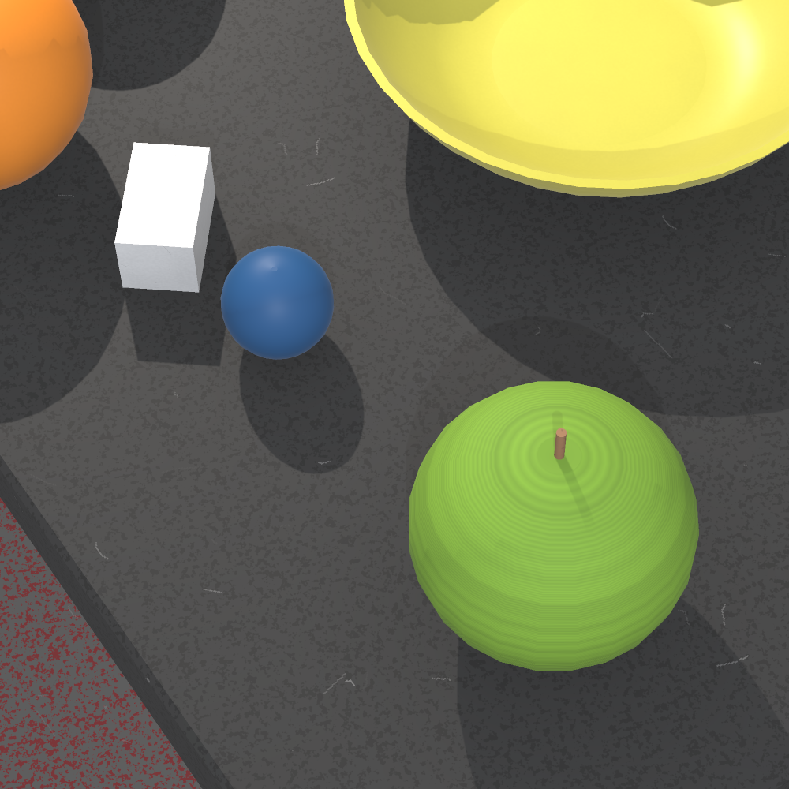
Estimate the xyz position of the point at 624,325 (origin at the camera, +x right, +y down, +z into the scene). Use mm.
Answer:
(66, -20, 656)

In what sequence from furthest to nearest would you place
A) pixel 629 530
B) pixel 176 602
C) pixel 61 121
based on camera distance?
pixel 61 121 → pixel 176 602 → pixel 629 530

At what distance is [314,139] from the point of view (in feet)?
2.279

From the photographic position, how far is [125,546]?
2.027 feet

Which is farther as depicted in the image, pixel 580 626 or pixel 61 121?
pixel 61 121

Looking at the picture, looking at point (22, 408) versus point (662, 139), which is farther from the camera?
point (662, 139)

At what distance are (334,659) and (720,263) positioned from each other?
0.554 feet

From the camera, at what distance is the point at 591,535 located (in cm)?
54.6

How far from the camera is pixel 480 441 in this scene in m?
0.561

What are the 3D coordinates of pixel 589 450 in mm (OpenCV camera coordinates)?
(47, 14, 554)

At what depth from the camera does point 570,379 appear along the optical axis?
64.6 cm

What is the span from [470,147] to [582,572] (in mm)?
148

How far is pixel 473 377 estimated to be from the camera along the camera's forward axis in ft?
2.122

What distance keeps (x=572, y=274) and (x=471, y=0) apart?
10.5 centimetres

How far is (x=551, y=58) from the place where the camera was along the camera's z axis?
706 mm

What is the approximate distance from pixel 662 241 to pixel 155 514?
170 millimetres

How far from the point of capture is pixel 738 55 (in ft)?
2.313
